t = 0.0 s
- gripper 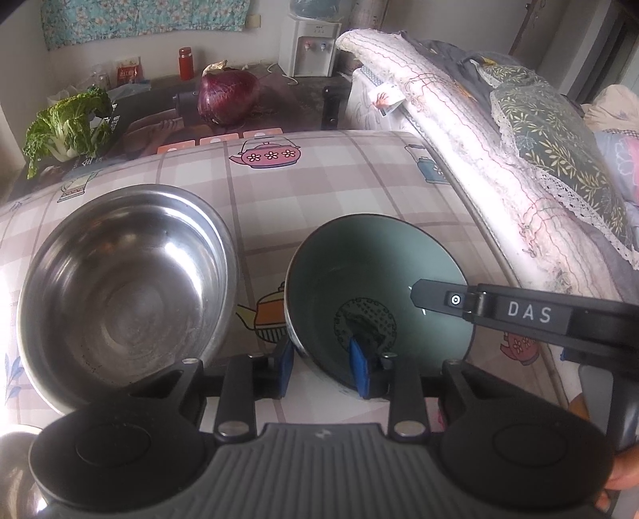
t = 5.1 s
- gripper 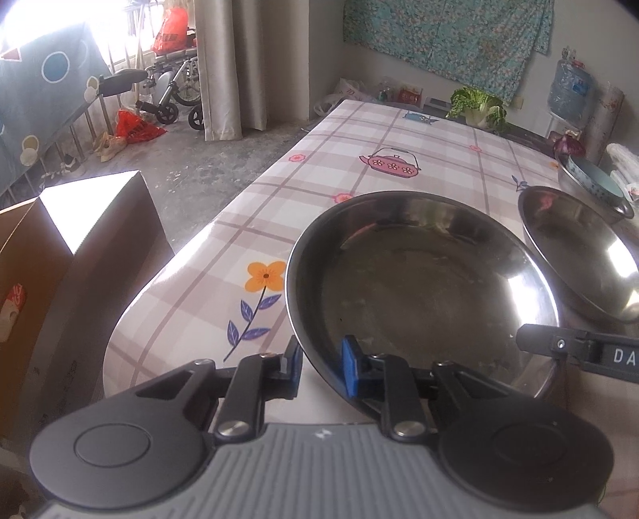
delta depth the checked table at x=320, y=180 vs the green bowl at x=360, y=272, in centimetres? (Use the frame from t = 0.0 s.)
8.5 centimeters.
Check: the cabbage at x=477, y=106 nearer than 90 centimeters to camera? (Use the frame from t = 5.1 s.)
yes
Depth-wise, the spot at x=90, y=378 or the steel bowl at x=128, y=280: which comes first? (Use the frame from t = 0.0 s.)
Should be the spot at x=90, y=378.
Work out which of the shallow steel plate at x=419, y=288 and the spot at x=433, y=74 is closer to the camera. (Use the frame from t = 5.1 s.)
The shallow steel plate at x=419, y=288, by the look of it.
